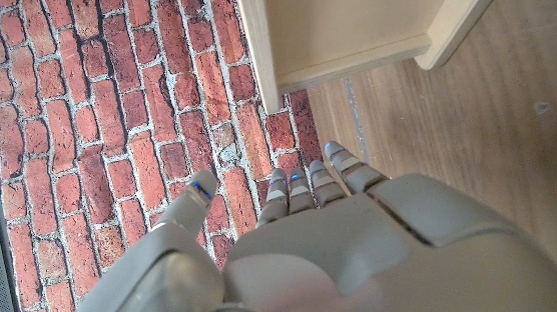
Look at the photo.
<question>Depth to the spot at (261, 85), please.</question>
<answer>11.4 centimeters</answer>
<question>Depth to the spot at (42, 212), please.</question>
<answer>52.3 centimeters</answer>
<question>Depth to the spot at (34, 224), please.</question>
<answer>51.9 centimeters</answer>
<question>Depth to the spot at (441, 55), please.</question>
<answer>13.1 centimeters</answer>
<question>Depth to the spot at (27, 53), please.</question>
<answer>55.5 centimeters</answer>
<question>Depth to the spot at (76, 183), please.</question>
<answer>53.3 centimeters</answer>
